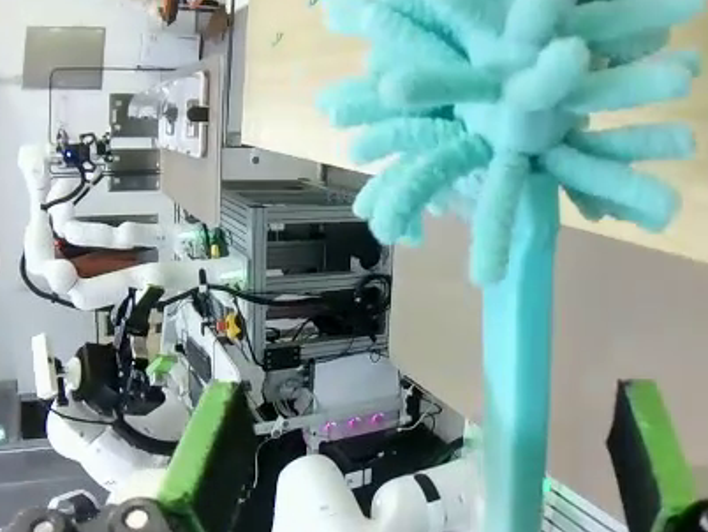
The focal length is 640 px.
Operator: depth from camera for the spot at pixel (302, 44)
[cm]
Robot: 53 centimetres
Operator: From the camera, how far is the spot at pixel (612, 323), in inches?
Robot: 26 inches
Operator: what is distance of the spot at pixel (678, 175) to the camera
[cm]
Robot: 22 centimetres
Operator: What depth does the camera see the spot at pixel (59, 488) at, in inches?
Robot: 181 inches
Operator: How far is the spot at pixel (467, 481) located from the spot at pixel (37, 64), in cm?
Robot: 533 centimetres
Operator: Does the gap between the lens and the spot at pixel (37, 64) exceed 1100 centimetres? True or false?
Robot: false
